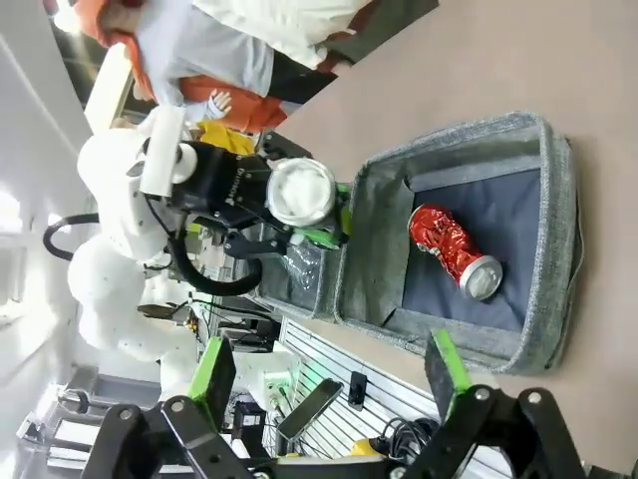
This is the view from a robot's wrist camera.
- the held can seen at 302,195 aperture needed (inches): 2.2
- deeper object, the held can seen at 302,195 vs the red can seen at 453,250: red can
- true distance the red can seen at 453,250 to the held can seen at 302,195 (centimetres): 17.9
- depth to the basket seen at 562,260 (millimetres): 242
